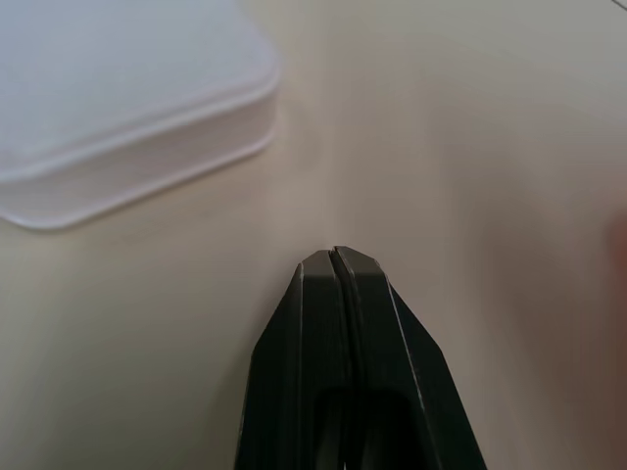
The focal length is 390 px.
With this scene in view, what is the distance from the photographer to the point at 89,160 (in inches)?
3.30

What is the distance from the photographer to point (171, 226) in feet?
0.329

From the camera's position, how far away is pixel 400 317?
0.066 m

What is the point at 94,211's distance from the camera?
0.097 metres

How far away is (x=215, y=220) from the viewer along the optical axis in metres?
0.103

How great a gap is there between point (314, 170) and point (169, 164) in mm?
41

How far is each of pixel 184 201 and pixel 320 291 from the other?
2.03 inches

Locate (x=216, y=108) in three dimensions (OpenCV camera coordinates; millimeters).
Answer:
(-22, -30, 92)

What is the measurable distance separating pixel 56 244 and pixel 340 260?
0.070 meters

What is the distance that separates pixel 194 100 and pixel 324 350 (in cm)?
6.4

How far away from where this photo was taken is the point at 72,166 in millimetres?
83

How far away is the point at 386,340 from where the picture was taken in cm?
6.2

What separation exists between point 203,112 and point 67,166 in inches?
1.25

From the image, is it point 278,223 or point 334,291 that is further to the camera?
point 278,223

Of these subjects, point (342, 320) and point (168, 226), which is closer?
point (342, 320)

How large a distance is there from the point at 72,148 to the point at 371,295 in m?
0.069

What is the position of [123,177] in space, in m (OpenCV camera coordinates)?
(-0.046, -0.014, 0.096)

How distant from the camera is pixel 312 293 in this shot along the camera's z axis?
71 millimetres

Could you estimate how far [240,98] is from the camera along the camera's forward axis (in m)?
0.094

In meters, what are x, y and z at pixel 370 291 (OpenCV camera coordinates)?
(0.011, 0.010, 0.069)
